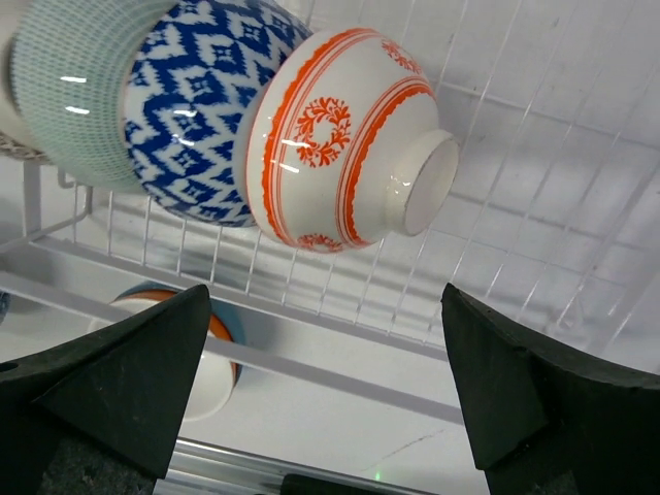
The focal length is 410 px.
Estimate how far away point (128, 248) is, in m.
0.342
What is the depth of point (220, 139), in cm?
16.0
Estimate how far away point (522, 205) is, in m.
0.288
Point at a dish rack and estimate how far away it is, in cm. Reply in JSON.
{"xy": [547, 227], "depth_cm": 29.2}
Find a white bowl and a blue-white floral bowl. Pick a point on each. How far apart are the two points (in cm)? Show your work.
White bowl: at (354, 160), depth ≈ 15.8 cm
Blue-white floral bowl: at (207, 62), depth ≈ 15.3 cm
Gap across the image ≈ 6.7 cm
Depth gap = 15.8 − 15.3 = 0.5 cm
Total distance = √(gap across the image² + depth gap²) = √(6.7² + 0.5²) = 6.7 cm
